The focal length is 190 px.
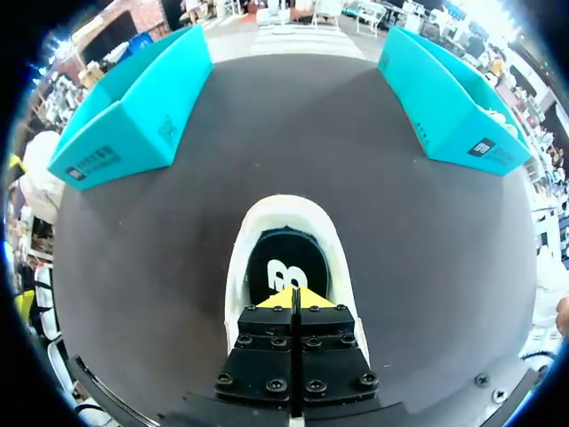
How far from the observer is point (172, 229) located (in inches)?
8.10

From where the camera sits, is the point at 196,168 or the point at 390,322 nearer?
the point at 390,322

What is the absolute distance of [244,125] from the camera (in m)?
0.251

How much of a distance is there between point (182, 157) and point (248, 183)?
4.85 inches

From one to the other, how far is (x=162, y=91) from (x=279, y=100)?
192mm

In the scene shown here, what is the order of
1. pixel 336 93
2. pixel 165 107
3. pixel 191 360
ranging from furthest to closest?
pixel 336 93
pixel 165 107
pixel 191 360

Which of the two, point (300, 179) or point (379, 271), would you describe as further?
point (300, 179)

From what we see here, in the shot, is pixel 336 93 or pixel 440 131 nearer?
pixel 440 131

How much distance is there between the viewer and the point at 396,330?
181 mm

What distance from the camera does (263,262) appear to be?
0.119 meters

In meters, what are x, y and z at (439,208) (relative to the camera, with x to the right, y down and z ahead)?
(0.219, -0.016, 0.227)

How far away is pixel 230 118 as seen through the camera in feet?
0.839

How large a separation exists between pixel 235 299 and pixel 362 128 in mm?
282

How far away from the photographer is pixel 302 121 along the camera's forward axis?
0.839 feet

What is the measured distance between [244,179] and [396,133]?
252 millimetres

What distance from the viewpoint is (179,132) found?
0.236 meters

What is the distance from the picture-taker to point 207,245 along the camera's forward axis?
203mm

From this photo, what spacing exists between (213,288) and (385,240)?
0.212 meters

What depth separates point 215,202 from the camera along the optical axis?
0.714 feet

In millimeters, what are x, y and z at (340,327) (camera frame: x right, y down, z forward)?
(20, 49, 72)

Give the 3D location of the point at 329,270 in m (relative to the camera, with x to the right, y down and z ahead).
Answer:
(0.021, 0.033, 0.115)

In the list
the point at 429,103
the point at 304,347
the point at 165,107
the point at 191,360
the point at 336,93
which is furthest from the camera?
the point at 336,93

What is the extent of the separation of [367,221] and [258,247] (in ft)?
0.494
